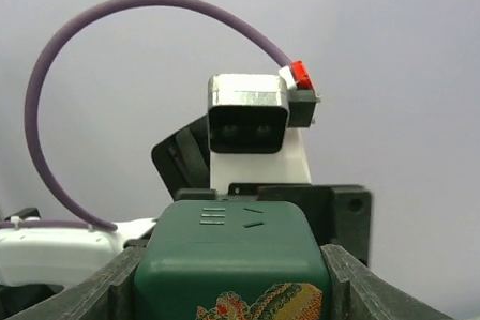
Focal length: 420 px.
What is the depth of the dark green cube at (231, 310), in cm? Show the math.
True span ~ 5.3 cm
Opposite edges: (136, 311), (328, 309)
Span in pixels = sqrt((328 - 136)**2 + (311 - 309)**2) = 192 px
Distance from the camera = focal length * true span / span in pixels = 420 * 5.3 / 192 = 11.6 cm
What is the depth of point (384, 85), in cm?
66.0
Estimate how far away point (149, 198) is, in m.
0.700
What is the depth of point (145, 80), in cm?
64.8
